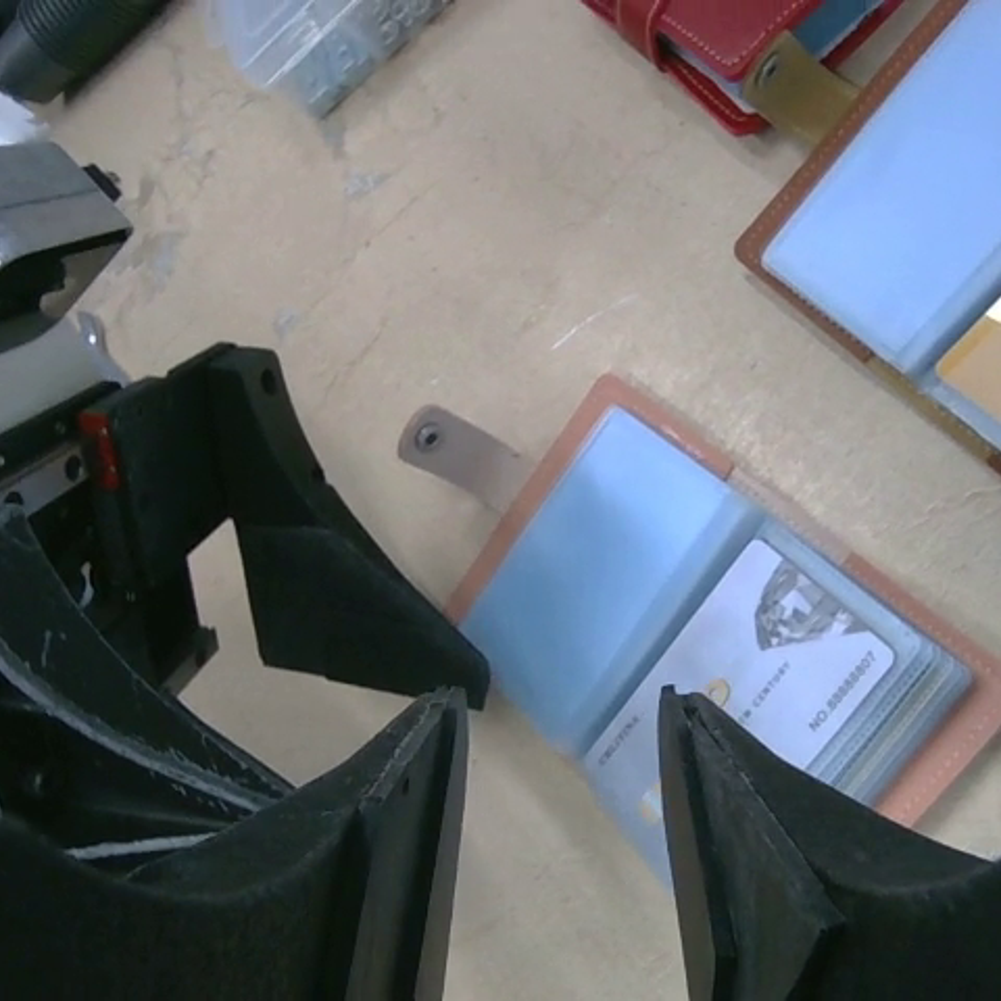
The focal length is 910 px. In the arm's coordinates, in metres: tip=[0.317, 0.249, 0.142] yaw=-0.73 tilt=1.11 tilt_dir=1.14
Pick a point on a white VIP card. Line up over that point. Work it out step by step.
White VIP card: at (776, 651)
Going straight down, the gripper lands at: (775, 686)
Gap right in the image ≈ 0.000 m
Gap up in the image ≈ 0.009 m
Image right, in the arm's axes = (cos(yaw), sin(yaw)) = (cos(-0.73), sin(-0.73)) = (0.745, -0.667)
Image up, in the arm's axes = (-sin(yaw), cos(yaw)) = (0.667, 0.745)
Move = gap right × image right + gap up × image up = 0.000 × (0.745, -0.667) + 0.009 × (0.667, 0.745) = (0.006, 0.007) m
New position = tip + move = (0.317, 0.249) + (0.006, 0.007) = (0.323, 0.256) m
Distance to move = √(0.006² + 0.007²) = 0.009 m
Lined up already (within 0.02 m)? 0.009 < 0.02, so yes
